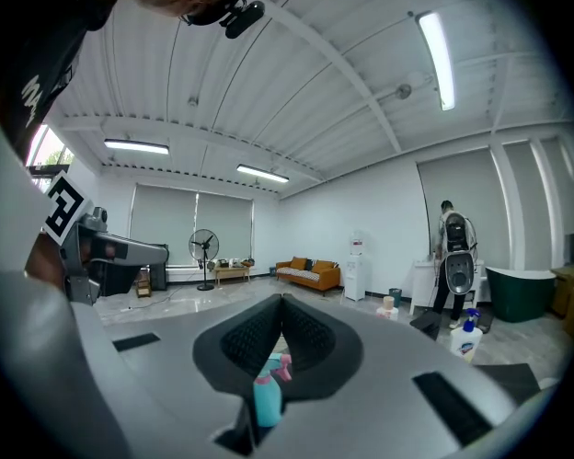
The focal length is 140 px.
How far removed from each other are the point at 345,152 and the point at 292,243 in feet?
9.119

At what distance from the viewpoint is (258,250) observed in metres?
4.115

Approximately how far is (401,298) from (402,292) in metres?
0.117

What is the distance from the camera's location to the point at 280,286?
3209mm

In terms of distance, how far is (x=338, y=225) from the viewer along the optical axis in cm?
299.0

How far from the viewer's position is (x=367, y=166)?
2.461 metres

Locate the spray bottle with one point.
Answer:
(265, 396)

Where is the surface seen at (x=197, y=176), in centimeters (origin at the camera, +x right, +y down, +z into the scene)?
(-232.8, -138.6, 308.8)

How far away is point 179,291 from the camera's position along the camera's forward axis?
236.0cm

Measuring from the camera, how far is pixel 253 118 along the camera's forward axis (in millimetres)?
1563

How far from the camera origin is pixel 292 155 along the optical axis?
252.1 cm

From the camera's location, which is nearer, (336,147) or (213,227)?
(336,147)

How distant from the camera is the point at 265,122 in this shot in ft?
5.445

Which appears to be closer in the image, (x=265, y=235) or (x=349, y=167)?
(x=349, y=167)

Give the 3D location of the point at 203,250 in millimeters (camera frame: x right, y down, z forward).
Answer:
(-1859, 477, 2801)

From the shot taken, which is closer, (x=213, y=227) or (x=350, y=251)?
(x=350, y=251)

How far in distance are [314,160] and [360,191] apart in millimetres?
1149

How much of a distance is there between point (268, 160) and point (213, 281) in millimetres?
3167
